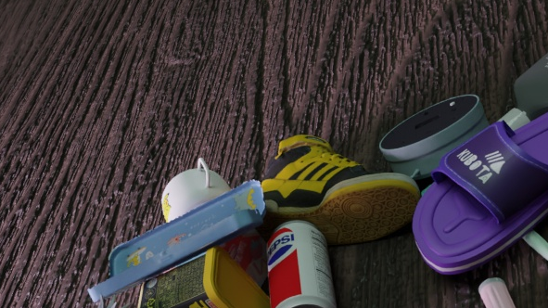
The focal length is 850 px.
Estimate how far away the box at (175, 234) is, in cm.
94.9
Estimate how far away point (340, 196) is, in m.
0.955
